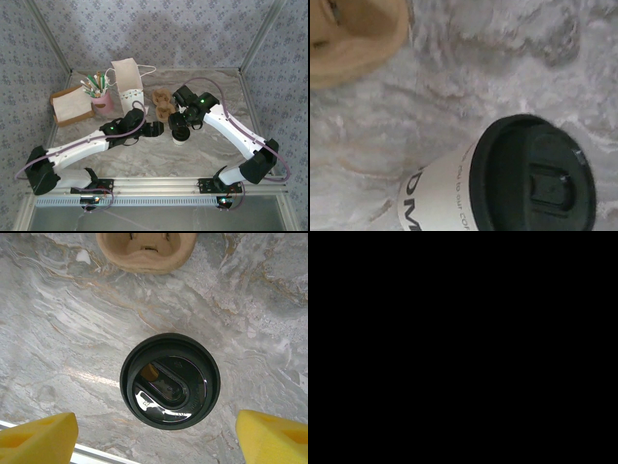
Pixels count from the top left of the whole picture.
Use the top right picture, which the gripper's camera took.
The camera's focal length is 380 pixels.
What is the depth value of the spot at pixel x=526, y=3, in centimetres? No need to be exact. Close to 45 cm.
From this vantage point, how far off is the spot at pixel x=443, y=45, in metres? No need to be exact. It's roughly 0.35 m from the lens.
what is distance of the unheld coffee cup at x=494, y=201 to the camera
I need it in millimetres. Roughly 190 mm from the viewpoint.
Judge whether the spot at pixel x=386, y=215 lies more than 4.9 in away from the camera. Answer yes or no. yes
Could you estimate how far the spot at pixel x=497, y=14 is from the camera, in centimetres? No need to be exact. It's about 42 cm away.
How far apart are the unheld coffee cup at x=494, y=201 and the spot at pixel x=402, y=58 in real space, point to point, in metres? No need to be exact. It comes to 0.17 m.
